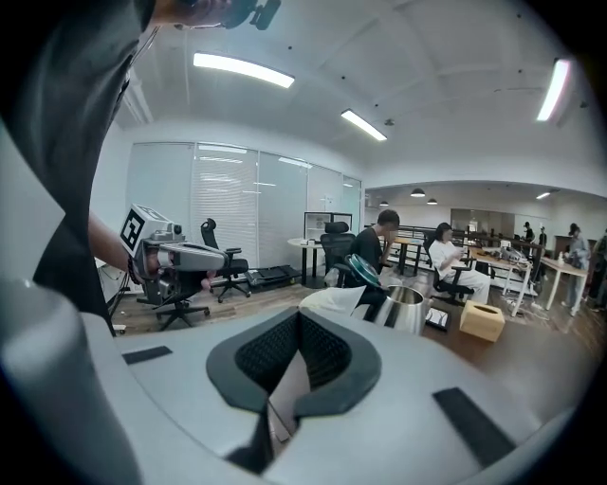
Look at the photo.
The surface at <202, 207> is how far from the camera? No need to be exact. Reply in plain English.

The surface at <202, 207> lies at roughly 200 cm from the camera.

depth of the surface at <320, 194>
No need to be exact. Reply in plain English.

The surface at <320, 194> has a depth from the camera of 323 cm.

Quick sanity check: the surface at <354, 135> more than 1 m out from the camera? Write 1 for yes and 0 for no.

1

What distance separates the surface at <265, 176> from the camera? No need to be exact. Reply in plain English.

Looking through the camera, the surface at <265, 176> is about 249 cm away.

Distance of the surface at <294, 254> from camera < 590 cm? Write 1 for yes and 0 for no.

1

